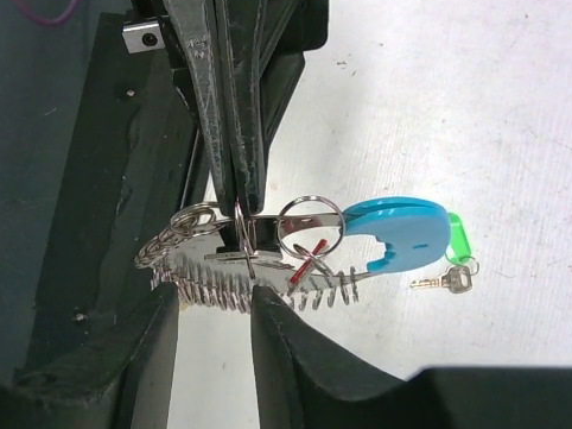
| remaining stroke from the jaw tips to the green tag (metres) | 0.19 |
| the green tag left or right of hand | right |
